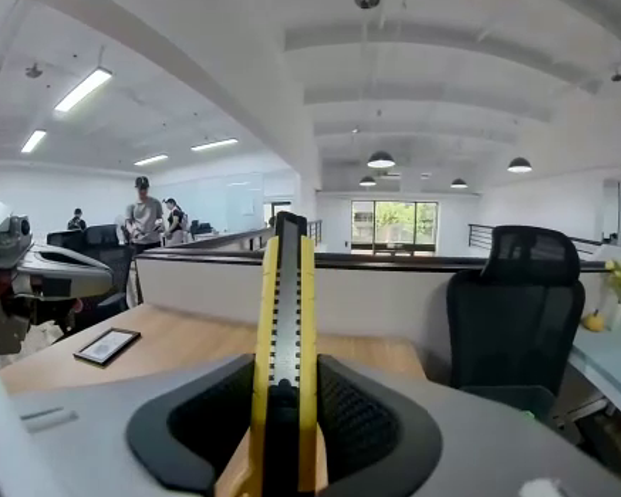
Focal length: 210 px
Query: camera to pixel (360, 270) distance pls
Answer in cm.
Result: 70.3 centimetres.
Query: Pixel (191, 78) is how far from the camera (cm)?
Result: 116.2 centimetres.
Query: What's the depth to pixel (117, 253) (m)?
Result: 1.225 metres.
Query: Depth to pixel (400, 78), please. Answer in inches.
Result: 127.2 inches.
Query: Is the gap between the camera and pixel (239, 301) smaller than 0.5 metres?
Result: Nope.
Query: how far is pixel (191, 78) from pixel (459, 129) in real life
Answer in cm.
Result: 603.8 centimetres.
